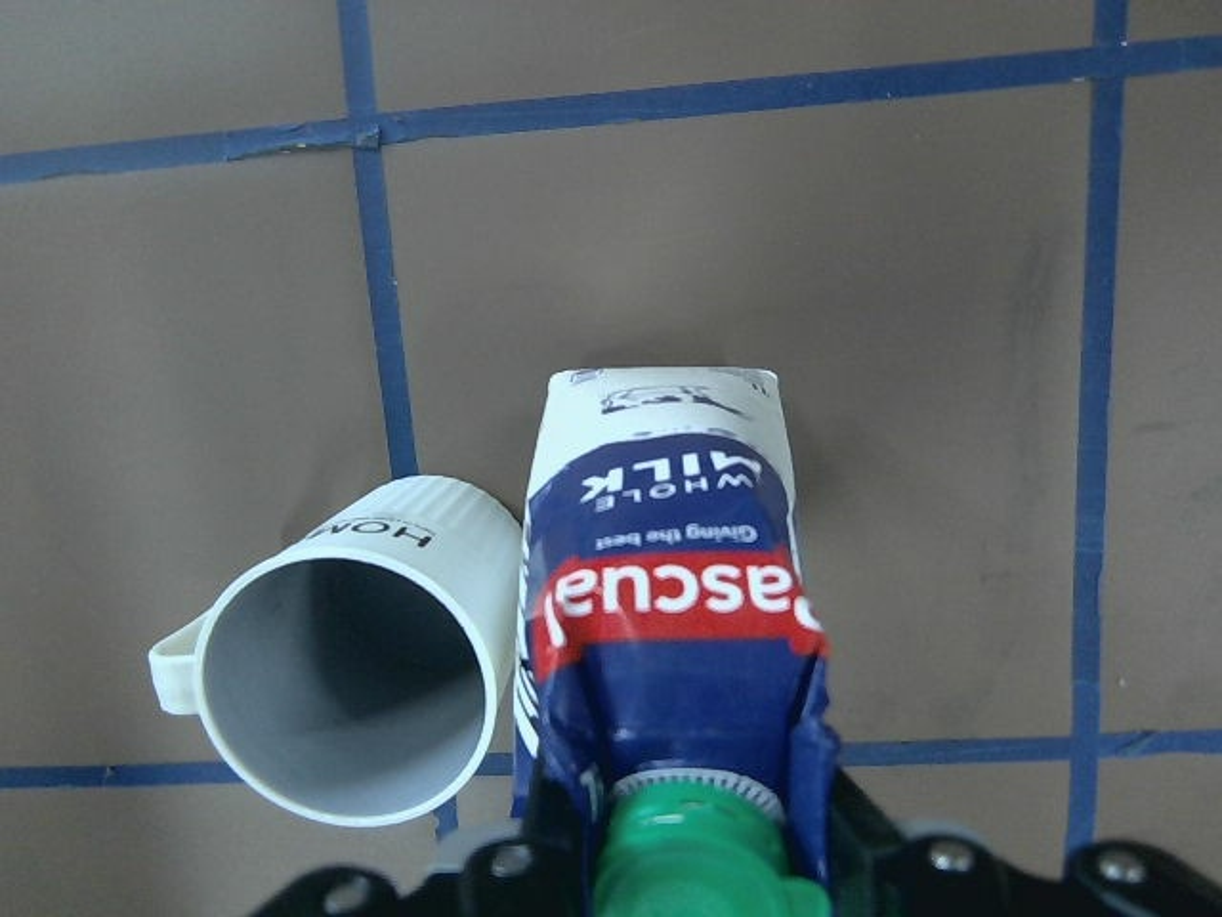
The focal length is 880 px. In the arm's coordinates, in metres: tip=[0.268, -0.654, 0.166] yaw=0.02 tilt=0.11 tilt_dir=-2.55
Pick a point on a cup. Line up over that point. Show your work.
Cup: pixel (346, 669)
Spot straight below the gripper: (690, 549)
Offset right in the image: about -0.121 m
Offset up in the image: about -0.036 m
Image right, in the arm's axes = (cos(yaw), sin(yaw)) = (cos(0.02), sin(0.02)) = (1.000, 0.020)
Image up, in the arm's axes = (-sin(yaw), cos(yaw)) = (-0.020, 1.000)
Move = offset right * image right + offset up * image up = -0.121 * (1.000, 0.020) + (-0.036) * (-0.020, 1.000) = (-0.120, -0.038) m
Goal = tip + move = (0.268, -0.654) + (-0.120, -0.038) = (0.148, -0.692) m
Distance to move = sqrt((-0.120)^2 + (-0.038)^2) = 0.126 m
Lined up to begin with (within 0.02 m)? 0.126 >= 0.02, so no
